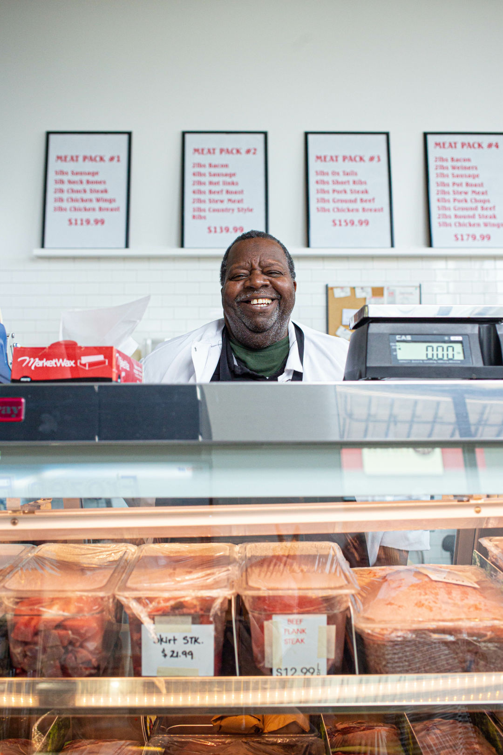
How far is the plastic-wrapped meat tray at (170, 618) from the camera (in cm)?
76.9
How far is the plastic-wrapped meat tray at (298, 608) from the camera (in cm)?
77.4
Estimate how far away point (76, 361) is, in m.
0.676
